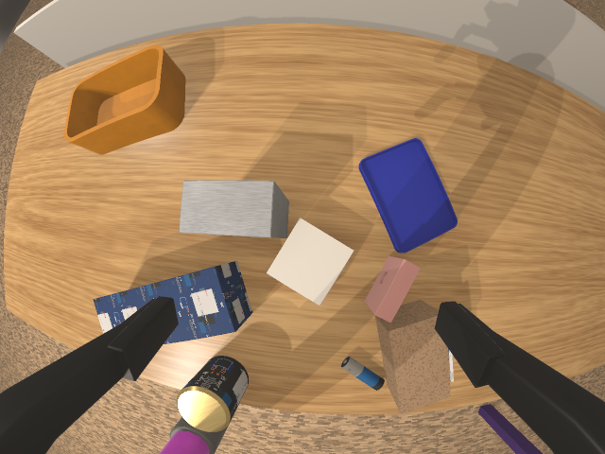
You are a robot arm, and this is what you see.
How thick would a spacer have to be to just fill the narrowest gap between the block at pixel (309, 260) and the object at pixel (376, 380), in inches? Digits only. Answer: 4
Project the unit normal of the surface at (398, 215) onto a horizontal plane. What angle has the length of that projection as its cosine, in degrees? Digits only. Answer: 90
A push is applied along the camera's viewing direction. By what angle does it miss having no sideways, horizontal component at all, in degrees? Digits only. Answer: 4
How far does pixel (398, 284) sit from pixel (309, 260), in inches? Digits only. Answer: 4
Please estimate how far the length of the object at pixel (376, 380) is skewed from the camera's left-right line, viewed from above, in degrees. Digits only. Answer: 38
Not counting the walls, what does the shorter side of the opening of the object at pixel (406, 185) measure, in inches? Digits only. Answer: 4
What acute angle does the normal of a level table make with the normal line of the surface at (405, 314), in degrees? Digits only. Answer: 90
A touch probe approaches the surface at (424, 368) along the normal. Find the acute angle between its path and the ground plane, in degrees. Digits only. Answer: 90
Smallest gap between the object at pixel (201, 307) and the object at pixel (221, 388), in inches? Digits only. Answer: 2
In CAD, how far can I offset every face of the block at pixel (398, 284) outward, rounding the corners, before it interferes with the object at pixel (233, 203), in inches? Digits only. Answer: 5
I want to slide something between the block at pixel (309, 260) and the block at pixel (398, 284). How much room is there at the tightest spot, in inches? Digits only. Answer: 2
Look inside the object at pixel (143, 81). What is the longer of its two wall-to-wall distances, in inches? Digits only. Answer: 8
